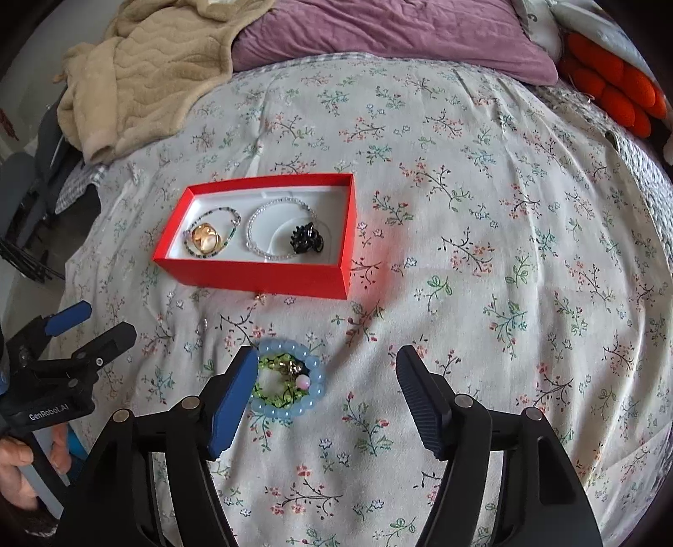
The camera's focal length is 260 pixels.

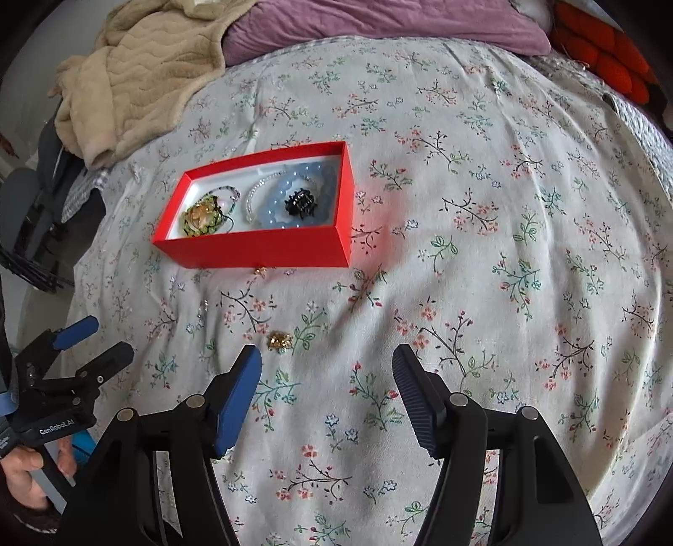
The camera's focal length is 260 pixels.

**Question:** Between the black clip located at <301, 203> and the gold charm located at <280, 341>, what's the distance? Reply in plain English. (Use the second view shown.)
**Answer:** The Euclidean distance from the black clip located at <301, 203> to the gold charm located at <280, 341> measures 10.9 centimeters.

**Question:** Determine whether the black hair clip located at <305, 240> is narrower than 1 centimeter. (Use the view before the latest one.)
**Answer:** no

